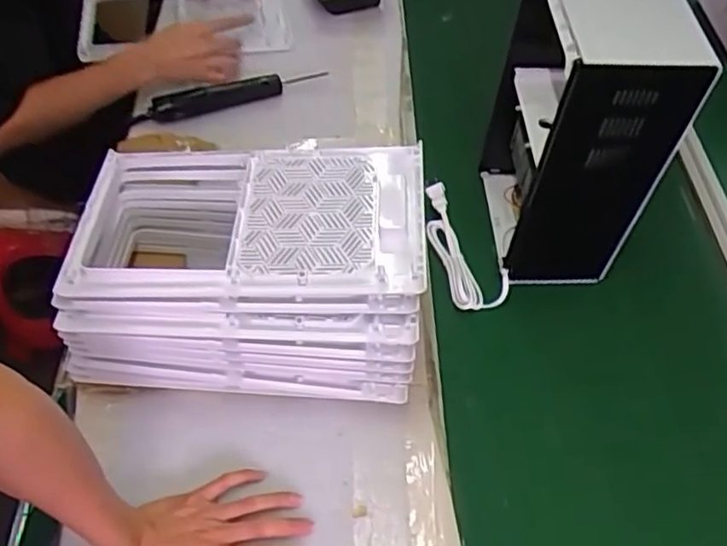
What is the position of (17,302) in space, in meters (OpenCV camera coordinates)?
(-0.876, 0.074, 1.676)

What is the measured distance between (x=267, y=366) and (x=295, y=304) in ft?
0.311

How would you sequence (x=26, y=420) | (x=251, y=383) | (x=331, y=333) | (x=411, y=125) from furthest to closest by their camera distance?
(x=411, y=125) → (x=251, y=383) → (x=331, y=333) → (x=26, y=420)

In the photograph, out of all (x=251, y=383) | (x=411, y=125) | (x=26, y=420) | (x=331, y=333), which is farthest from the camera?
(x=411, y=125)

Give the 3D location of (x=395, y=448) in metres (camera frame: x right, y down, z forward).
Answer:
(0.034, 0.189, 0.714)

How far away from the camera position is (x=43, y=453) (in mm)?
476

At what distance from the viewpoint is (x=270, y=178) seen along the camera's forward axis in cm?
71.2

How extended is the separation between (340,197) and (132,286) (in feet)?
0.737

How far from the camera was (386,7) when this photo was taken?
1227mm

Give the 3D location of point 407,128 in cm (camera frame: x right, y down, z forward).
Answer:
(7.0, -23.2, 106.2)

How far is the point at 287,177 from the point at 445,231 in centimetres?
29.0

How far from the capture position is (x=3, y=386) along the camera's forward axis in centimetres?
44.9

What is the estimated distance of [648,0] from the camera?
822 millimetres

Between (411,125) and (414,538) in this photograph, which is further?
(411,125)

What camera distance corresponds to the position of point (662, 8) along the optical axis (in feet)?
2.718

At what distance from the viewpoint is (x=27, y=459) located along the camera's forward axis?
47.0 centimetres

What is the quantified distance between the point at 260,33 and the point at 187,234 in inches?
21.59

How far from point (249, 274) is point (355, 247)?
0.104m

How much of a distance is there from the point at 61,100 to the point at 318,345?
0.634 metres

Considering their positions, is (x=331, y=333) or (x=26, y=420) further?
(x=331, y=333)

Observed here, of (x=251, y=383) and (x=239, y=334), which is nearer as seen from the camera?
(x=239, y=334)

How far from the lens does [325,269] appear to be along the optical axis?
0.627 meters

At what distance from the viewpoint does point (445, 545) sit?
2.155ft
